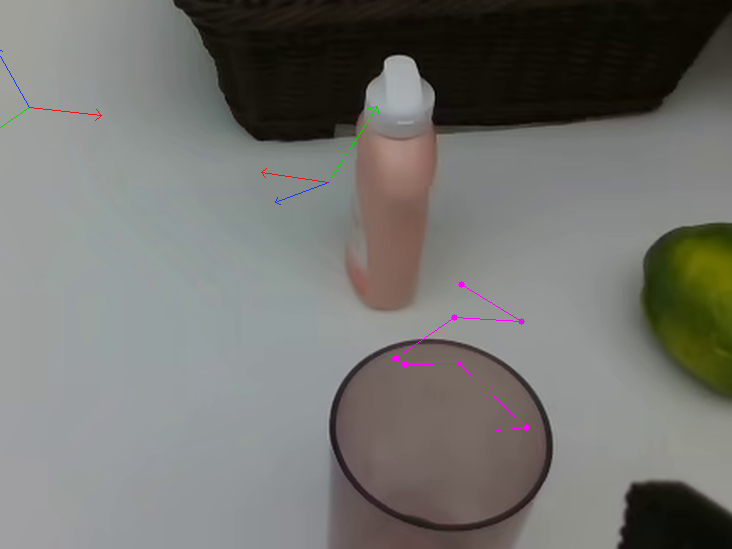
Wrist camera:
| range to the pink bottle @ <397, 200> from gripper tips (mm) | 305 |
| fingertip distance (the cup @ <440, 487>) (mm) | 277 |
